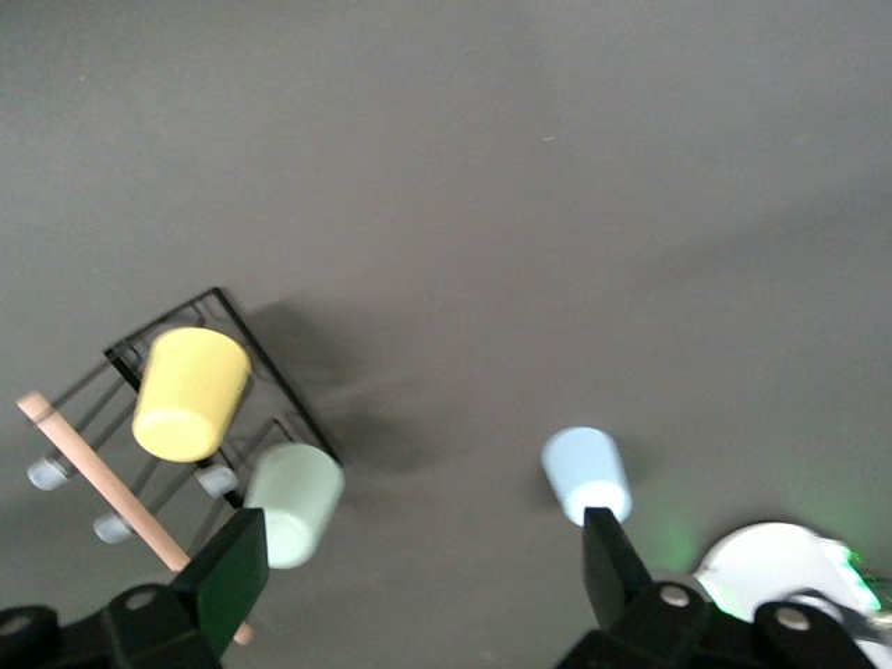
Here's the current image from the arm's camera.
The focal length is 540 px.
### Before I go further, how long is the yellow cup at 197,368 in cm?
Approx. 10.5 centimetres

### Give your best guess for how wide the yellow cup at 197,368 is. I need it in cm.
Approx. 6.9 centimetres

### From the camera, how far is the yellow cup at 197,368 in cm?
Approx. 41.0 centimetres

